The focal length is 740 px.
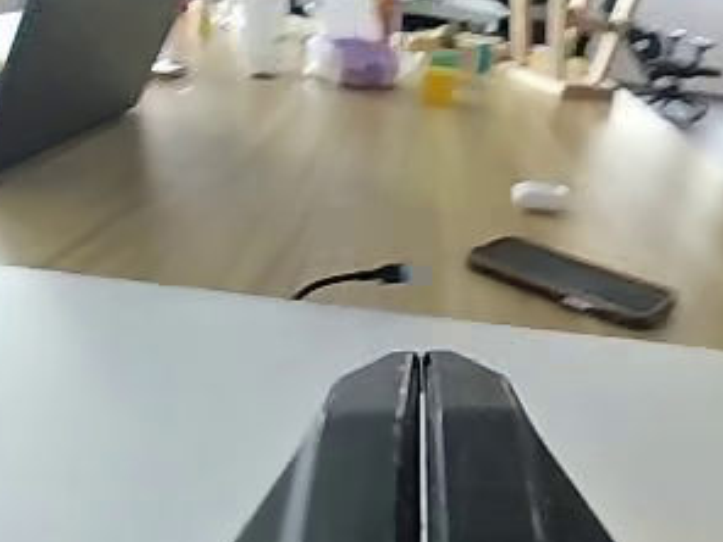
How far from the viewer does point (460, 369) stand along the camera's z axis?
0.09 metres

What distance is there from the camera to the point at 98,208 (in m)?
0.54

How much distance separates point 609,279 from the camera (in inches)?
20.32

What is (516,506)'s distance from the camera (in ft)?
0.20

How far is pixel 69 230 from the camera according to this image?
496mm

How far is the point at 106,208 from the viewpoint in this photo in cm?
54.1

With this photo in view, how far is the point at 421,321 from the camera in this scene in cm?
42.9

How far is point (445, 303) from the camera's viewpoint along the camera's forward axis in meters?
0.46
